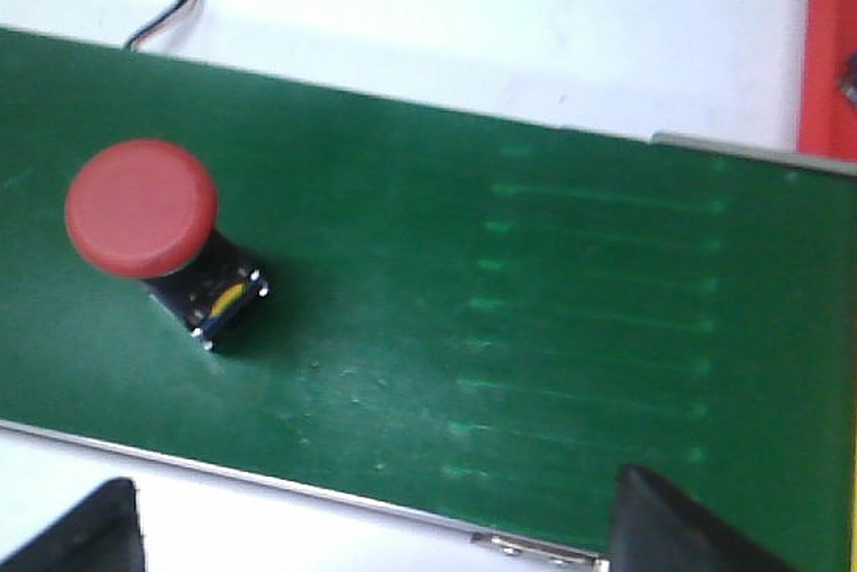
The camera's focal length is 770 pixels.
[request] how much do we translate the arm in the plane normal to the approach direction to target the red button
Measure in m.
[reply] left: 0.062 m, up: 0.031 m
